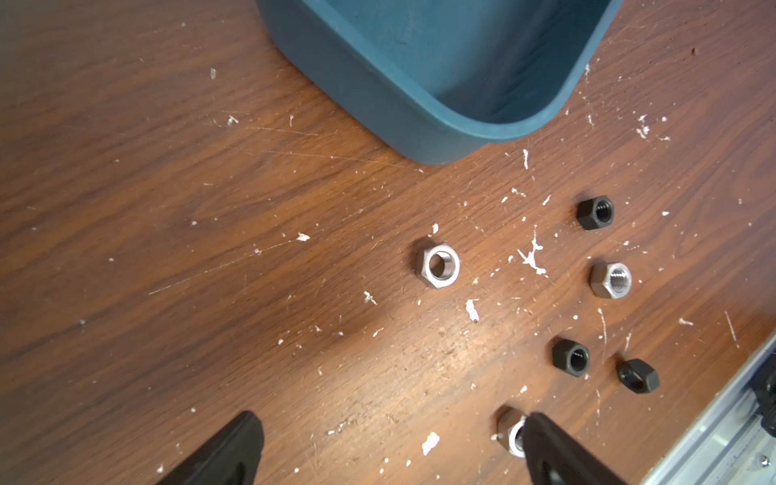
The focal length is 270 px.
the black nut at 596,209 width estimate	2.6 centimeters
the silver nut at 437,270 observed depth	17.1 centimeters
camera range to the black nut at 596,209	20.1 centimeters
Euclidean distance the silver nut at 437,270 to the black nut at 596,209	13.2 centimeters
